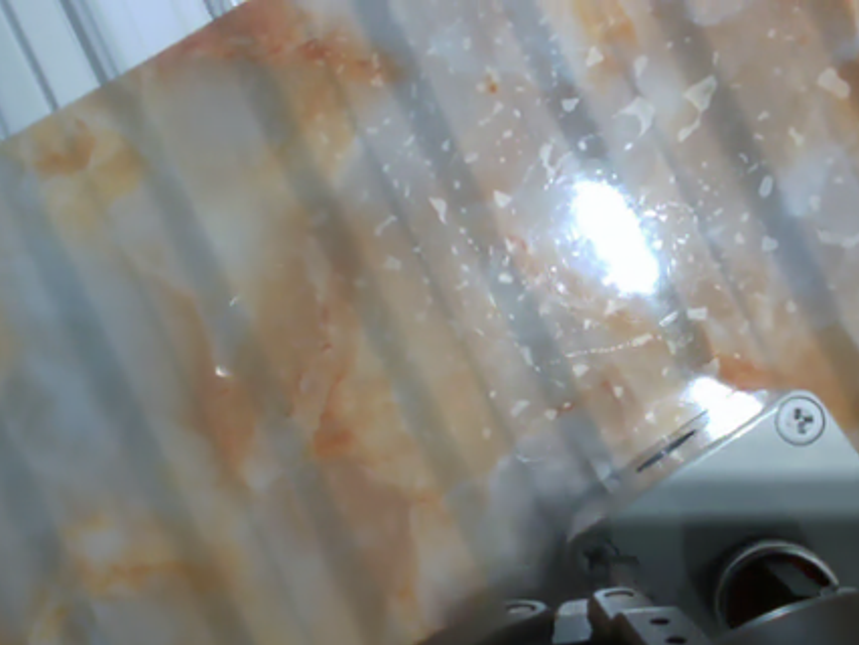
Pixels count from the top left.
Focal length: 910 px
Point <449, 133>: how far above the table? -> Around 0.0 cm
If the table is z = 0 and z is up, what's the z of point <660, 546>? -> Around 8.5 cm
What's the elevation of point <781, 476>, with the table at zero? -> Around 8.5 cm
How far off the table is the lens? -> Around 30.7 cm
